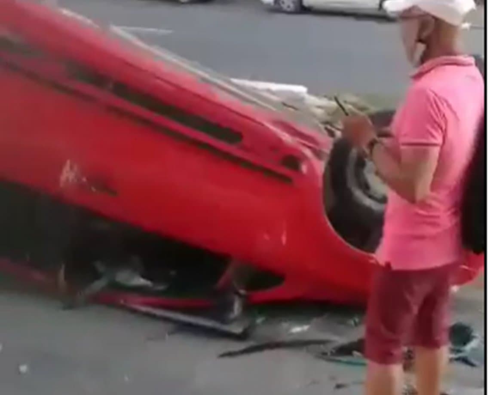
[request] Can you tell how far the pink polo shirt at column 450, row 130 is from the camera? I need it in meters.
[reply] roughly 4.392 m
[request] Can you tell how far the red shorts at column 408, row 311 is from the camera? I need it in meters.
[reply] roughly 4.551 m
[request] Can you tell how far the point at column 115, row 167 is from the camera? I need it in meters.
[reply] roughly 4.810 m
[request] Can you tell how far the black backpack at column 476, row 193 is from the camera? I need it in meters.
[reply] roughly 4.520 m
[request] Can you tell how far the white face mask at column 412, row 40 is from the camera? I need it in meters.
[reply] roughly 4.458 m
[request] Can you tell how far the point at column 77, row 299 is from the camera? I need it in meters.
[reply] roughly 4.852 m
